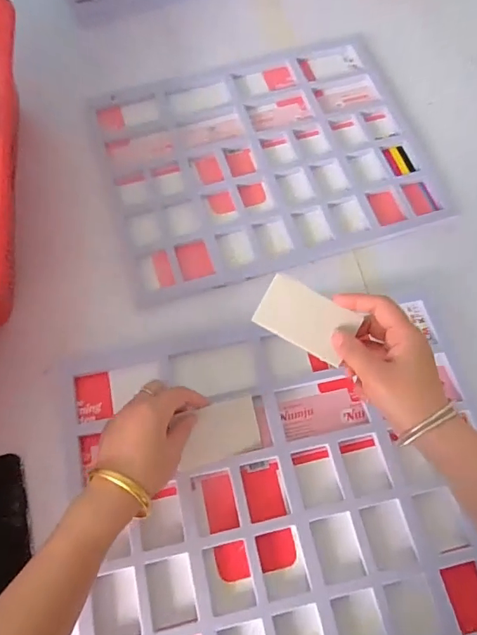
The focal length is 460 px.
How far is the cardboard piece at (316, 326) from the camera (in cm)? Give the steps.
Endpoints: (267, 288), (355, 335)
Actual size ≈ 8.9 cm
Apparent size = √((355 − 267)² + (335 − 288)²) = 100 px
Distance = focal length × actual size / apparent size = 460 × 8.9 / 100 = 40.9 cm
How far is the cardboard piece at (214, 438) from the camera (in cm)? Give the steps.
Endpoints: (178, 466), (260, 437)
Actual size ≈ 8.8 cm
Apparent size = √((260 − 178)² + (466 − 437)²) = 87 px
Distance = focal length × actual size / apparent size = 460 × 8.8 / 87 = 46.5 cm
